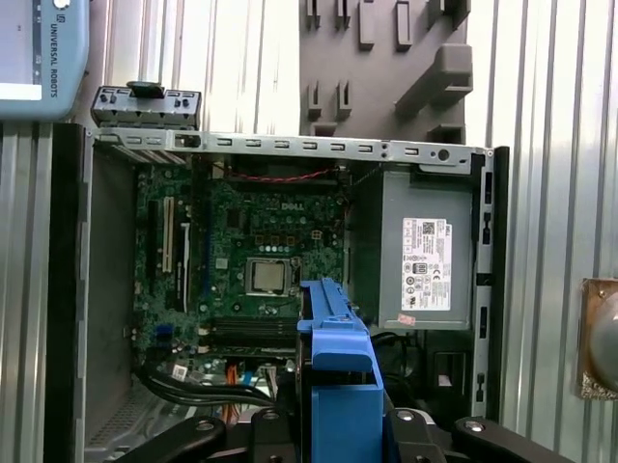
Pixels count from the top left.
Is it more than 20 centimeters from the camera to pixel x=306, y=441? No
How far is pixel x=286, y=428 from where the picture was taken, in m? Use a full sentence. In this image, the depth of pixel x=286, y=428 is roughly 0.100 meters.
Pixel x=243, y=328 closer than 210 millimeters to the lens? No
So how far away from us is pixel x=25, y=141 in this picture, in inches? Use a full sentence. In this image, the depth of pixel x=25, y=141 is roughly 17.6 inches.
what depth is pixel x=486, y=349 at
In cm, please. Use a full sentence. From where the picture was taken, pixel x=486, y=349 is about 31.3 centimeters away.
